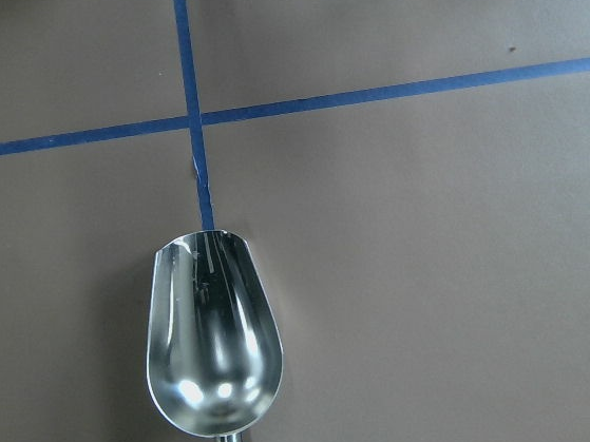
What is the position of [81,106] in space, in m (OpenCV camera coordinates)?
(-0.173, -0.093, 0.392)

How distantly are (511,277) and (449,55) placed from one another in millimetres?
182

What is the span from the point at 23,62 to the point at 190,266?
0.717ft

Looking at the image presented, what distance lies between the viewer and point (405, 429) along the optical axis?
1.252ft

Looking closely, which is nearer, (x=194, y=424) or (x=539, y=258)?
(x=194, y=424)

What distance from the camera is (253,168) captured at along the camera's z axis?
0.39m

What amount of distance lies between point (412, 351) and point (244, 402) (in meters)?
0.14

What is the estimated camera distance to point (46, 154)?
15.42 inches

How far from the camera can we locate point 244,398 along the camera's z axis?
35.0 cm

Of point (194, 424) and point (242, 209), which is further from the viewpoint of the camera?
point (242, 209)

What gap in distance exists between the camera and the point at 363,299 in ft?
1.26

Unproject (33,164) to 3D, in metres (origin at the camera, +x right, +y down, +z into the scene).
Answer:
(-0.212, -0.046, 0.392)

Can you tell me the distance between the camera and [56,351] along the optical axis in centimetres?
38.7

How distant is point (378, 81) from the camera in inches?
15.34

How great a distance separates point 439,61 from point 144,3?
24.3cm

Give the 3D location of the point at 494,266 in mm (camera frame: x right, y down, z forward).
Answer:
(156, 36, 385)

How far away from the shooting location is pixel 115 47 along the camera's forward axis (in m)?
0.39

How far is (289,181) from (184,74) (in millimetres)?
122

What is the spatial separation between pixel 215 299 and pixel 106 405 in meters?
0.13

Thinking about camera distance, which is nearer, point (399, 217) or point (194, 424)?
point (194, 424)

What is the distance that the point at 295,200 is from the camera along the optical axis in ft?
1.27
